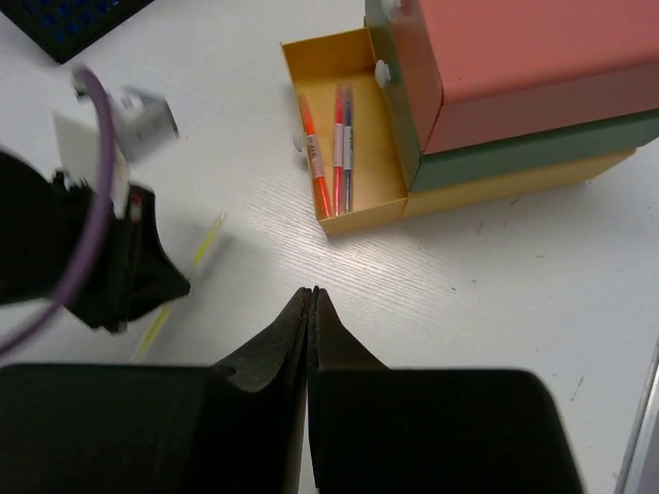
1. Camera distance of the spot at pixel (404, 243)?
40.8 centimetres
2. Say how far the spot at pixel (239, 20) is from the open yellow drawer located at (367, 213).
29.8 centimetres
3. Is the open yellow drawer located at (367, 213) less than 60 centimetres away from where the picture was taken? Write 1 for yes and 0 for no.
1
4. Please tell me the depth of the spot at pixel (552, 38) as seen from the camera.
20.3 centimetres
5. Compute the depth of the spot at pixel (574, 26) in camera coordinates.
20.4 centimetres
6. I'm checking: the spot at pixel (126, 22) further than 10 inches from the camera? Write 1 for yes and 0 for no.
1
